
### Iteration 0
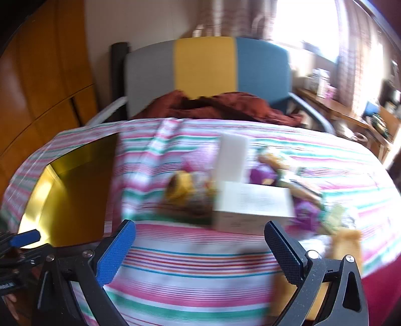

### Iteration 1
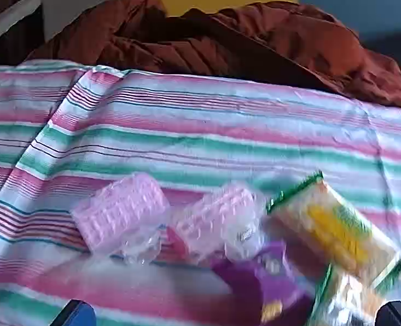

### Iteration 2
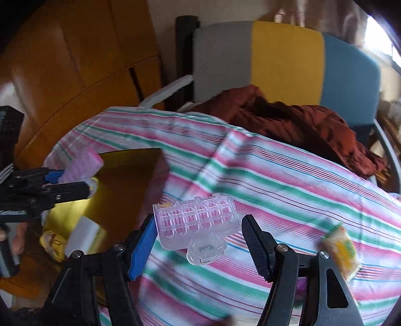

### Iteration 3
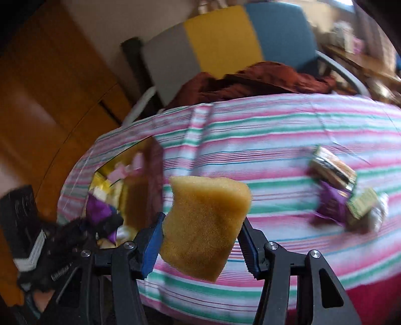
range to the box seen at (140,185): 0.374 m.
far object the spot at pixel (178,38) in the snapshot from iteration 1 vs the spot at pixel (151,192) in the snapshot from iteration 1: The spot at pixel (178,38) in the snapshot from iteration 1.
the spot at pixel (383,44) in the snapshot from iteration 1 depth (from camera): 0.770 m.
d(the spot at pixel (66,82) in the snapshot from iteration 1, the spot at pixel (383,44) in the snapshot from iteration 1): 0.781 m.
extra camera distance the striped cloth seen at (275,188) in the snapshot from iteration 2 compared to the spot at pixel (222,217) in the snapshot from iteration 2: 0.133 m.
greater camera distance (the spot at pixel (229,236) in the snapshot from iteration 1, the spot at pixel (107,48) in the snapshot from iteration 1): The spot at pixel (107,48) in the snapshot from iteration 1.
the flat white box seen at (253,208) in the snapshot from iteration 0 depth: 0.174 m.
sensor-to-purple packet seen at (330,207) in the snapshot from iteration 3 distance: 0.162 m.
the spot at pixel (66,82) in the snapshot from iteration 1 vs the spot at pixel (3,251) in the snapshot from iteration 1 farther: The spot at pixel (66,82) in the snapshot from iteration 1.
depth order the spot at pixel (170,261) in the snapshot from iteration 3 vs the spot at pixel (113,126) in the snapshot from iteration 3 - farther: The spot at pixel (113,126) in the snapshot from iteration 3.
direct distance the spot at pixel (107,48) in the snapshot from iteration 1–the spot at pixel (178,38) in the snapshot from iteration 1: 0.120 m.
